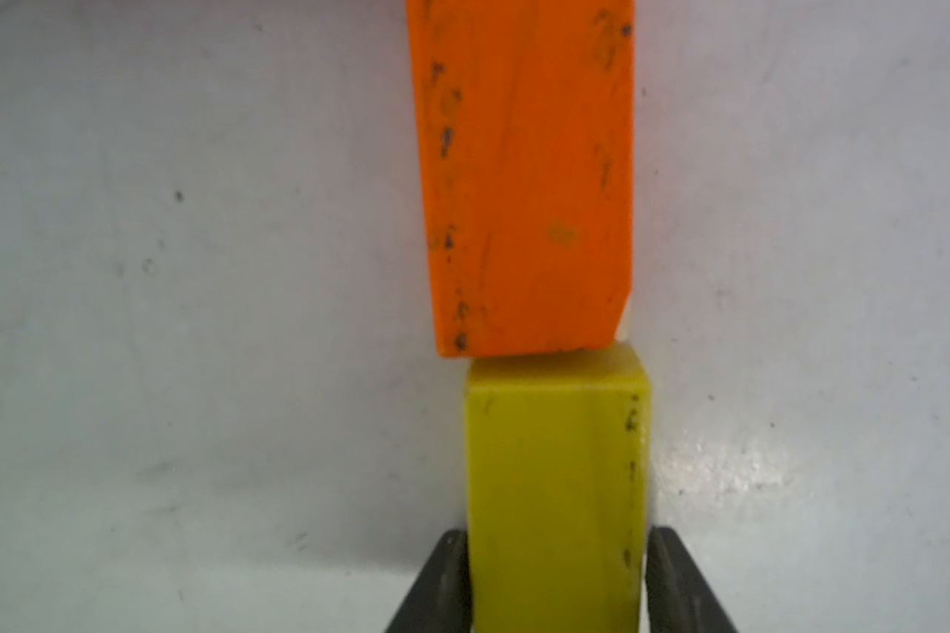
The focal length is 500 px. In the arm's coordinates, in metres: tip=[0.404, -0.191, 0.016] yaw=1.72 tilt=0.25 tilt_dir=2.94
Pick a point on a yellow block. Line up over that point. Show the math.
Yellow block: pixel (555, 452)
Where the gripper would land: (548, 550)
Offset right in the image ≈ -0.001 m
Offset up in the image ≈ 0.028 m
Image right, in the arm's axes = (cos(yaw), sin(yaw)) = (cos(1.72), sin(1.72)) = (-0.149, 0.989)
Image up, in the arm's axes = (-sin(yaw), cos(yaw)) = (-0.989, -0.149)
Move = offset right × image right + offset up × image up = -0.001 × (-0.149, 0.989) + 0.028 × (-0.989, -0.149) = (-0.028, -0.005) m
New position = tip + move = (0.404, -0.191) + (-0.028, -0.005) = (0.376, -0.196) m
Distance to move = √((-0.028)² + (-0.005)²) = 0.028 m
Already lined up (within 0.02 m)? 0.028 ≥ 0.02, so no
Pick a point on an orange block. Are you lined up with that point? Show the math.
Orange block: pixel (524, 86)
Where the gripper would land: (548, 550)
Offset right in the image ≈ -0.005 m
Offset up in the image ≈ 0.077 m
Image right, in the arm's axes = (cos(yaw), sin(yaw)) = (cos(1.72), sin(1.72)) = (-0.149, 0.989)
Image up, in the arm's axes = (-sin(yaw), cos(yaw)) = (-0.989, -0.149)
Move = offset right × image right + offset up × image up = -0.005 × (-0.149, 0.989) + 0.077 × (-0.989, -0.149) = (-0.075, -0.016) m
New position = tip + move = (0.404, -0.191) + (-0.075, -0.016) = (0.329, -0.207) m
Distance to move = √((-0.075)² + (-0.016)²) = 0.077 m
Lined up (within 0.02 m)? 0.077 ≥ 0.02, so no
